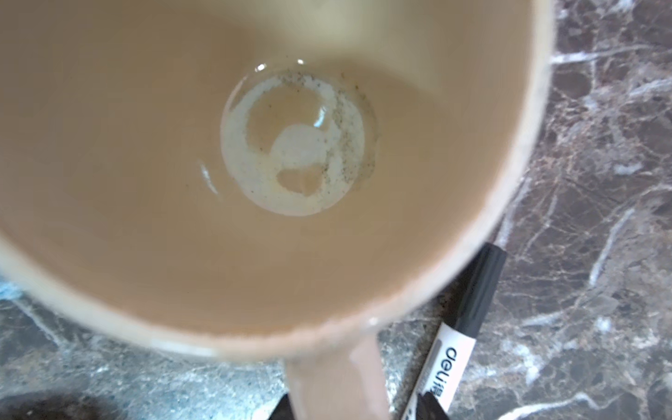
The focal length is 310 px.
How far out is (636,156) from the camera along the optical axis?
0.15 meters

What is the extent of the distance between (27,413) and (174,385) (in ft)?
0.19

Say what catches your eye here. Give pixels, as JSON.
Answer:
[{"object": "beige mug", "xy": [204, 146]}]

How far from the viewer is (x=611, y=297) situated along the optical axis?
0.14 m

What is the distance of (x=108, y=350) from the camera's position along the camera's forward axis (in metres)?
0.13

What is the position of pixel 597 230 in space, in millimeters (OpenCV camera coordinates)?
(128, 10, 144)

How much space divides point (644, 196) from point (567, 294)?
0.197 ft

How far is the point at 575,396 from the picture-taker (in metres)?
0.14

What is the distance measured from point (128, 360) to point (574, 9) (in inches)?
9.75

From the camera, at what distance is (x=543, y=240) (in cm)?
14.3

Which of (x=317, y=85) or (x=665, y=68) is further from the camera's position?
(x=665, y=68)

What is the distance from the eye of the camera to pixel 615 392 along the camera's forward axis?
14.3 cm

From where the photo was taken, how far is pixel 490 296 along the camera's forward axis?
0.13 meters

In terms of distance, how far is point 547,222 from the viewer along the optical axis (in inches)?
5.63

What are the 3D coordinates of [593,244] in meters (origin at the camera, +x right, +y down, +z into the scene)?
(0.126, 0.016, 0.144)

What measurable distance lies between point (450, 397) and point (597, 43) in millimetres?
167
